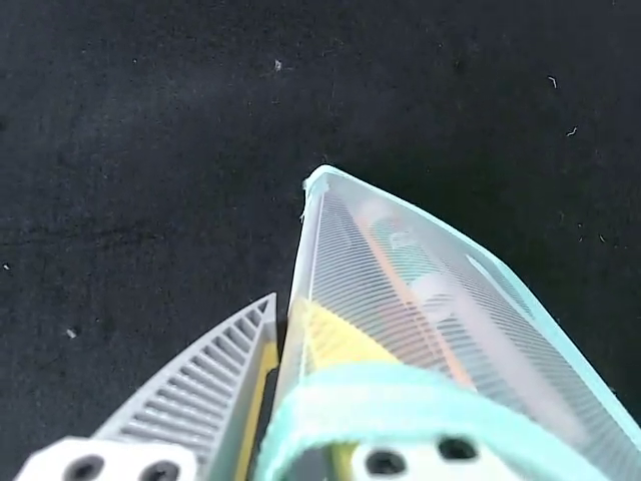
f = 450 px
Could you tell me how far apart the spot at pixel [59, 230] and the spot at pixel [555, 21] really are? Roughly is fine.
23 cm

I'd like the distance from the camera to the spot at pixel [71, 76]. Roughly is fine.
18 cm

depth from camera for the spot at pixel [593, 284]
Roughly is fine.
22 cm

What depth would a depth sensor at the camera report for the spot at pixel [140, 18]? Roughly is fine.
18 cm

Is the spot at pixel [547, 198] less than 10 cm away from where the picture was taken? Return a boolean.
False

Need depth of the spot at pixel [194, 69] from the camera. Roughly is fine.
18 cm

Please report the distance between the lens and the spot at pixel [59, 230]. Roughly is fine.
19 cm

